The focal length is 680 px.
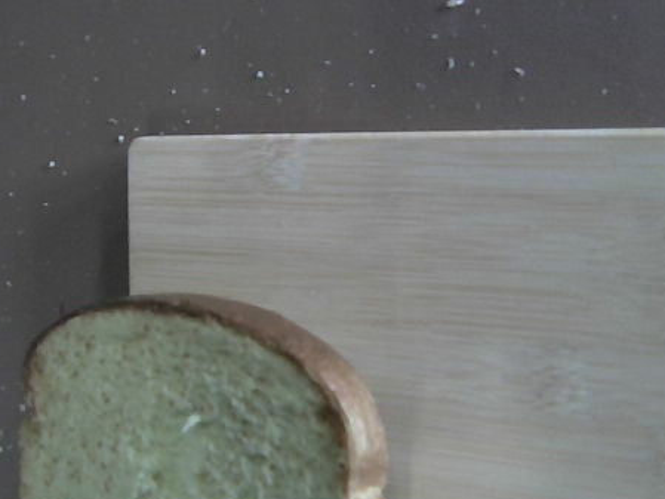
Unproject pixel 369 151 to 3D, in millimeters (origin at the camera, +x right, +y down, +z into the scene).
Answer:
(10, -27, 190)

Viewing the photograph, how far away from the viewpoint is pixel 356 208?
7.55 inches

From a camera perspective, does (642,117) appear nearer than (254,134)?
Yes

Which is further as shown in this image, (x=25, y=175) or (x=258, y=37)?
(x=25, y=175)

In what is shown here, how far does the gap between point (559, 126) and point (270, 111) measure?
3.34 inches

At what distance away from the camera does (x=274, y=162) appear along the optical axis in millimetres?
198

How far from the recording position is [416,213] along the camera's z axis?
7.38 inches

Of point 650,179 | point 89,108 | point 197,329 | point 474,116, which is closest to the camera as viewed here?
point 197,329

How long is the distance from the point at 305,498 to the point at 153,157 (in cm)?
11.4

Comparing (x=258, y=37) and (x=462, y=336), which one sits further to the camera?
(x=258, y=37)

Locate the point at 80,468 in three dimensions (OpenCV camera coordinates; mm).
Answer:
(-61, 53, 163)

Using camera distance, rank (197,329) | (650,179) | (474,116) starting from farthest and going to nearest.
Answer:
1. (474,116)
2. (650,179)
3. (197,329)

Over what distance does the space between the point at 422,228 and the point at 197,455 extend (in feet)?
0.27

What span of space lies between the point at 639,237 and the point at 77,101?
0.592 feet

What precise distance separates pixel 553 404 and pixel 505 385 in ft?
0.04

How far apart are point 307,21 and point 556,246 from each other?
9.9cm

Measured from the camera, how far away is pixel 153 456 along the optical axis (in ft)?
0.51

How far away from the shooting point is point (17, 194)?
243mm

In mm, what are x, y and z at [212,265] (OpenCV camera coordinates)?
(-36, 5, 205)

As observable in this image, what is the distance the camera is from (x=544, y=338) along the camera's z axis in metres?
0.18

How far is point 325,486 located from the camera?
143mm

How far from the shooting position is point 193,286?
0.21 meters

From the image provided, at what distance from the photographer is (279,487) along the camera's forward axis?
147 mm
